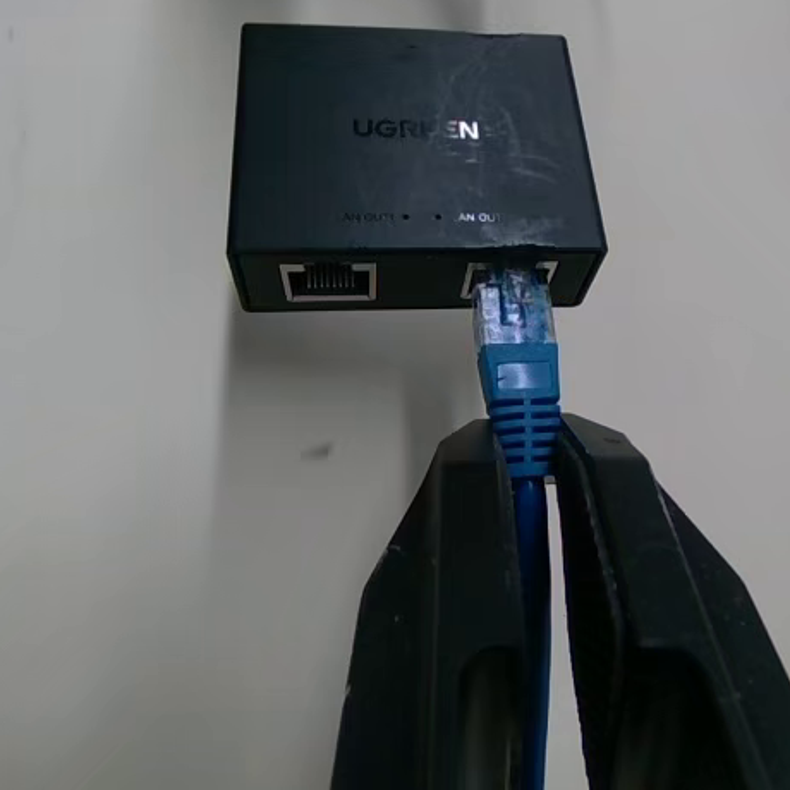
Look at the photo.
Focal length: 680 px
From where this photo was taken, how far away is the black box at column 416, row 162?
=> Around 10.8 cm.
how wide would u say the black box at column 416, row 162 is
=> Around 5.9 cm, I'd say.
